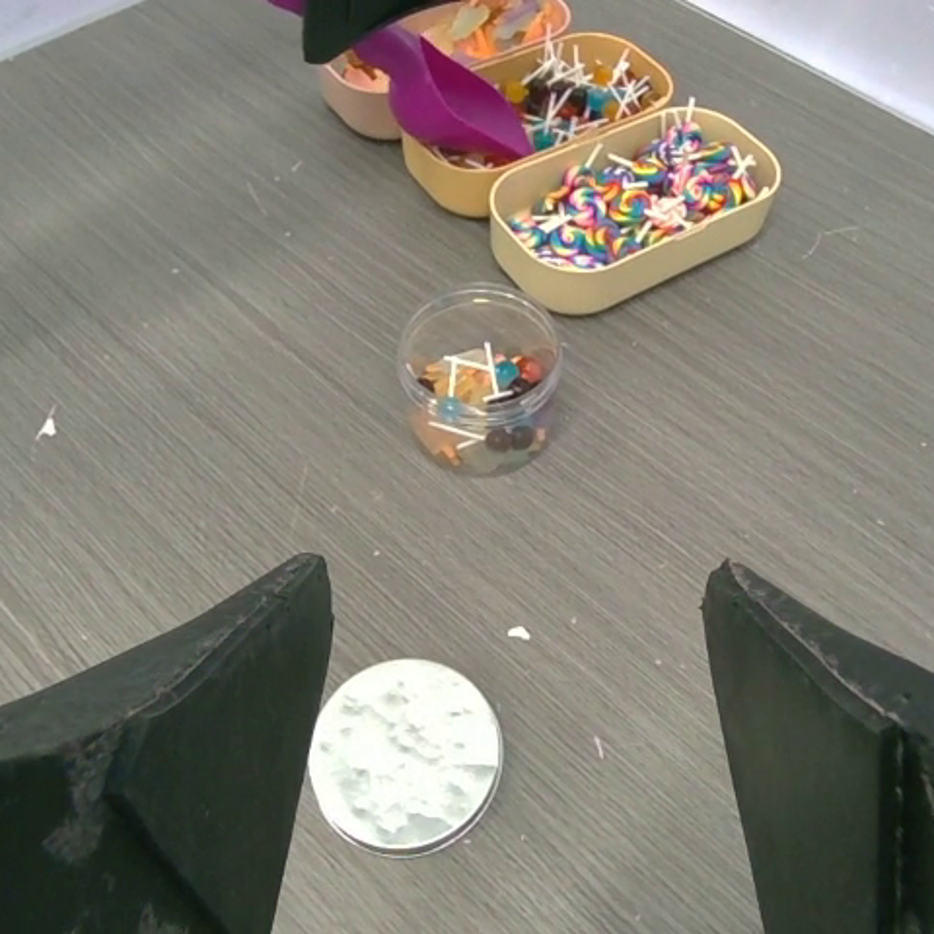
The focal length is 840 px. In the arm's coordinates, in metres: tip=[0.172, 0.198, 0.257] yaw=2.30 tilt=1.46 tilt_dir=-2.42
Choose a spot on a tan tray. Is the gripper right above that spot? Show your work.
Tan tray: at (569, 290)
Spot straight below the gripper: (494, 843)
Offset right in the image: about 0.037 m
Offset up in the image: about 0.295 m
Image right, in the arm's axes = (cos(yaw), sin(yaw)) = (cos(2.30), sin(2.30)) = (-0.666, 0.746)
Image up, in the arm's axes = (-sin(yaw), cos(yaw)) = (-0.746, -0.666)
Move = offset right * image right + offset up * image up = 0.037 * (-0.666, 0.746) + 0.295 * (-0.746, -0.666) = (-0.245, -0.169) m
Goal = tip + move = (0.172, 0.198) + (-0.245, -0.169) = (-0.073, 0.029) m
Distance to move = sqrt((-0.245)^2 + (-0.169)^2) = 0.298 m
Lined up (within 0.02 m)? 0.298 >= 0.02, so no
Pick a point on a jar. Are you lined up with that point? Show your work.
Jar: at (483, 341)
Spot straight below the gripper: (494, 843)
Offset right in the image: about -0.012 m
Offset up in the image: about 0.256 m
Image right, in the arm's axes = (cos(yaw), sin(yaw)) = (cos(2.30), sin(2.30)) = (-0.666, 0.746)
Image up, in the arm's axes = (-sin(yaw), cos(yaw)) = (-0.746, -0.666)
Move = offset right * image right + offset up * image up = -0.012 * (-0.666, 0.746) + 0.256 * (-0.746, -0.666) = (-0.183, -0.179) m
Goal = tip + move = (0.172, 0.198) + (-0.183, -0.179) = (-0.011, 0.019) m
Distance to move = sqrt((-0.183)^2 + (-0.179)^2) = 0.256 m
Lined up (within 0.02 m)? 0.256 >= 0.02, so no
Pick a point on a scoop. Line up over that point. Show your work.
Scoop: at (454, 111)
Spot straight below the gripper: (494, 843)
Offset right in the image: about -0.033 m
Offset up in the image: about 0.388 m
Image right, in the arm's axes = (cos(yaw), sin(yaw)) = (cos(2.30), sin(2.30)) = (-0.666, 0.746)
Image up, in the arm's axes = (-sin(yaw), cos(yaw)) = (-0.746, -0.666)
Move = offset right * image right + offset up * image up = -0.033 * (-0.666, 0.746) + 0.388 * (-0.746, -0.666) = (-0.267, -0.283) m
Goal = tip + move = (0.172, 0.198) + (-0.267, -0.283) = (-0.095, -0.085) m
Distance to move = sqrt((-0.267)^2 + (-0.283)^2) = 0.389 m
Lined up already (within 0.02 m)? 0.389 >= 0.02, so no
